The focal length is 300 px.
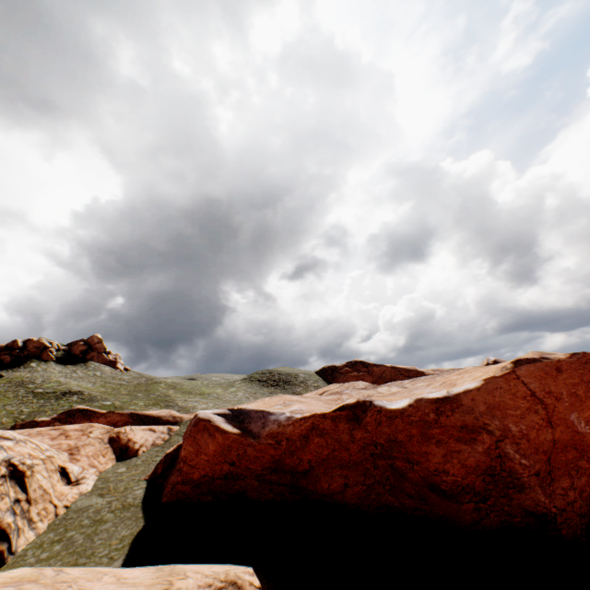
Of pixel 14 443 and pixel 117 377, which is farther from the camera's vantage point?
pixel 117 377

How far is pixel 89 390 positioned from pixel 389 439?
51.1 meters

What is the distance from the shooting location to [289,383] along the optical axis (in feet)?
191

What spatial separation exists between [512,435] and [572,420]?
136 inches

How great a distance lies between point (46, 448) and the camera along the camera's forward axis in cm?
2045

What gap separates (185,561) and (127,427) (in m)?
18.5

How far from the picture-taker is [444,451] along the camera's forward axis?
586 inches

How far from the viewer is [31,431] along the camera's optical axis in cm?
2544

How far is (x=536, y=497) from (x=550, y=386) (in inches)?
210

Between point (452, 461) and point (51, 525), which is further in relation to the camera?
point (51, 525)

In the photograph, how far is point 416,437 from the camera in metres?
15.3

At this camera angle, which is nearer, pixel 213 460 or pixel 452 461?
pixel 452 461

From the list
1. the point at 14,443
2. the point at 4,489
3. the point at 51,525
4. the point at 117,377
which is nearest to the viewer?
the point at 4,489

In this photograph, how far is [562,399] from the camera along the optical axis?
15125 millimetres

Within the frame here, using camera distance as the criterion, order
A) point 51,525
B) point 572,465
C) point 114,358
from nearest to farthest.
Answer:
1. point 572,465
2. point 51,525
3. point 114,358

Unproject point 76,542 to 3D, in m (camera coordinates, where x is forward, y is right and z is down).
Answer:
(15.52, -11.47, 13.02)

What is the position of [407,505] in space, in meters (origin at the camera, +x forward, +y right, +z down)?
(16.52, 6.27, 11.79)

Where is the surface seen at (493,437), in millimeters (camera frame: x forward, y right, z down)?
(14445, 9728, 6974)

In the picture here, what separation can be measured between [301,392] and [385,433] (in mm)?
40841

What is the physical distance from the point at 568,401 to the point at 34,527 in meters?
29.4

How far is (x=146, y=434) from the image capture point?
29281mm

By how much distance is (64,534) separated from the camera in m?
16.2

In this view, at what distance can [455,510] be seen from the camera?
15.4 m
